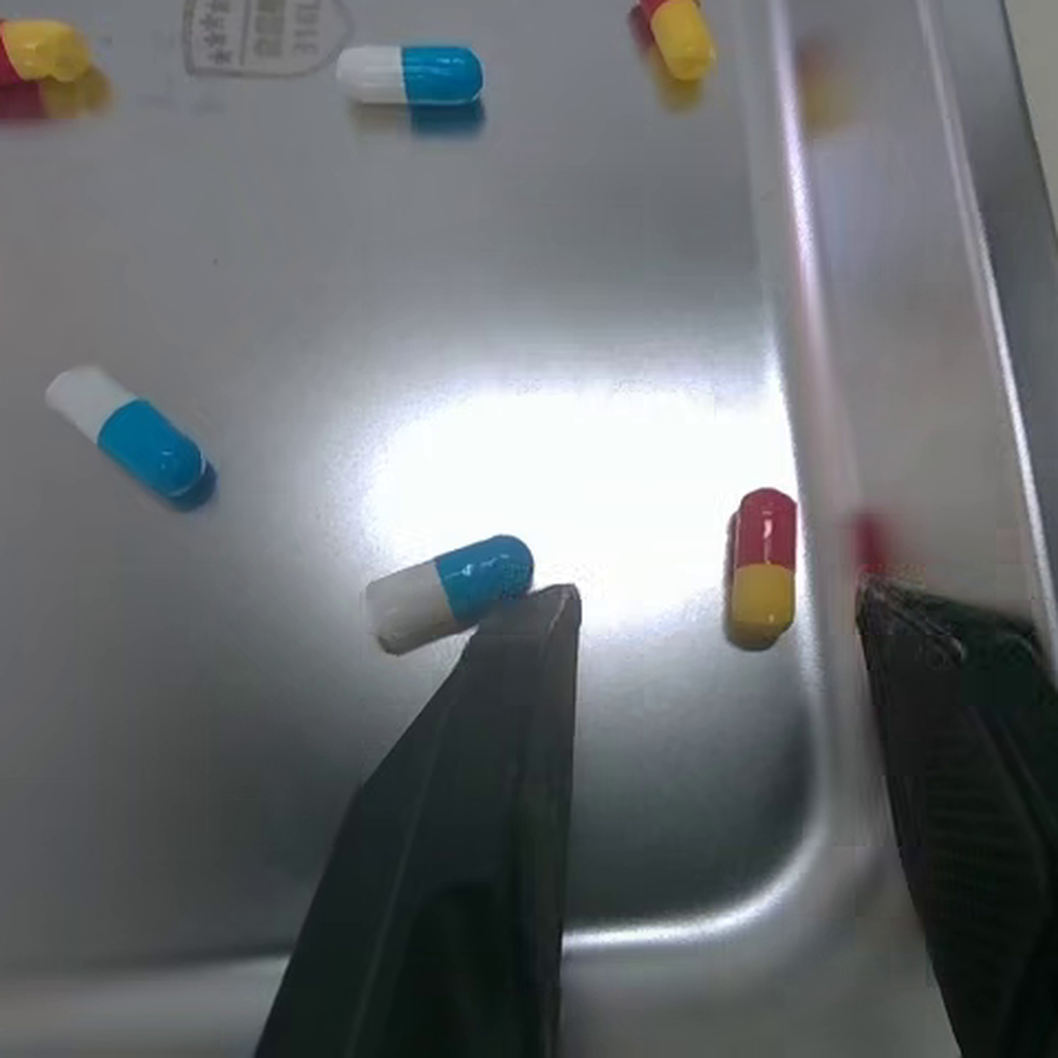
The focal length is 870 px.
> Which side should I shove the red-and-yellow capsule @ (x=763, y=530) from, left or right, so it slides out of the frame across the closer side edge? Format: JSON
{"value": "left"}
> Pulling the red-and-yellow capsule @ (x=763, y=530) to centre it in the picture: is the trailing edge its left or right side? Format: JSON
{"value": "right"}
